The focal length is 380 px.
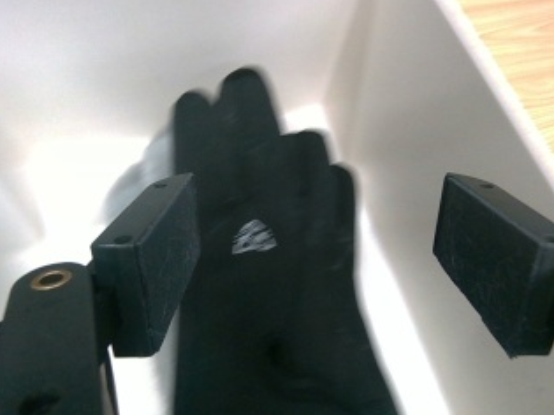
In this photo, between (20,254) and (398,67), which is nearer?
(398,67)

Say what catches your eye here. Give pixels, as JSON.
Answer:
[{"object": "glove", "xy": [273, 287]}]

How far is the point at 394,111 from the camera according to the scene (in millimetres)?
213

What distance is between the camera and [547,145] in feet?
1.044

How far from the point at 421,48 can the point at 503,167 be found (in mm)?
69

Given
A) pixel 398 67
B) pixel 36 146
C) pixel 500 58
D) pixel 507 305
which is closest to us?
pixel 507 305

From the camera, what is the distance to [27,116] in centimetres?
22.5

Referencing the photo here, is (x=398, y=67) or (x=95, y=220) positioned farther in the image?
(x=95, y=220)

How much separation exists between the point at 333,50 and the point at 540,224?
20.2cm

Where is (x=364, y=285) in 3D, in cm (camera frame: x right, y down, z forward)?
(5.8, 5.1, 24.7)

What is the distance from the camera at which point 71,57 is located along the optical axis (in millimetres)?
203

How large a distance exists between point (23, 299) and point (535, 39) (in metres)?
0.467

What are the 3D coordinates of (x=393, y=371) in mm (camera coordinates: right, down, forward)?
(71, 100, 229)

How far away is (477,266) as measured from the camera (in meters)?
0.088

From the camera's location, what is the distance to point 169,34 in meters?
0.205

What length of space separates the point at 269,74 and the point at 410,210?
126mm

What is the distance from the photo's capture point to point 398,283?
24.7 cm

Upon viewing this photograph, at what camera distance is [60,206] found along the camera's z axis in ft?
0.807
